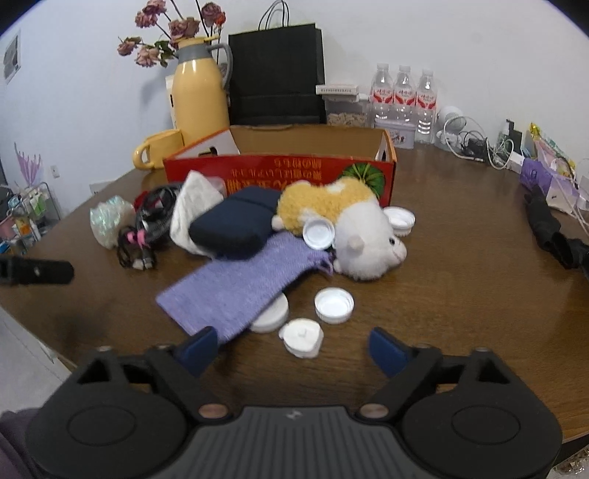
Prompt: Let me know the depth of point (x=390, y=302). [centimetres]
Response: About 21.7 cm.

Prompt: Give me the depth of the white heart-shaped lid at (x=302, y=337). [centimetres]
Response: 18.4 cm or so.

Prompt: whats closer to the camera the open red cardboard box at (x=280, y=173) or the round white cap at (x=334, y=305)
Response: It looks like the round white cap is nearer.

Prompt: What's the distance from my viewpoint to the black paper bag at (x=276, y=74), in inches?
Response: That's 23.0 in.

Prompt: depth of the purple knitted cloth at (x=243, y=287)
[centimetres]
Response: That's 21.9 cm.

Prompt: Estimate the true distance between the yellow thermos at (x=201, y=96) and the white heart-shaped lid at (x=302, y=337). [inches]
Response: Best guess: 24.1 in.

